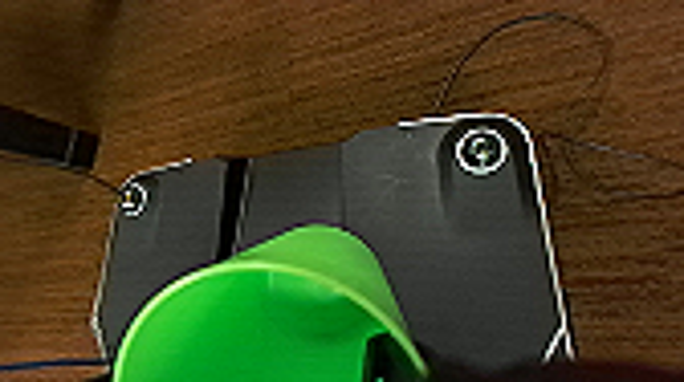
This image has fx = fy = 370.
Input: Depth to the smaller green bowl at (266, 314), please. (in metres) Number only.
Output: 0.175
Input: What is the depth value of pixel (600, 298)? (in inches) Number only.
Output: 23.3
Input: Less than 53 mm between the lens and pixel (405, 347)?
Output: nope
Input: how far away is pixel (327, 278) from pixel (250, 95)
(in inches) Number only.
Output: 33.7
